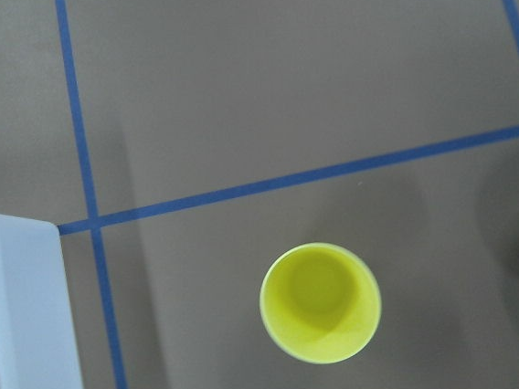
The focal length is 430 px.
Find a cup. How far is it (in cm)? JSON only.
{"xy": [320, 302], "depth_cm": 34.0}
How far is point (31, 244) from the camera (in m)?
0.338
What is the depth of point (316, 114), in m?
0.355
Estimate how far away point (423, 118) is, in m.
0.342
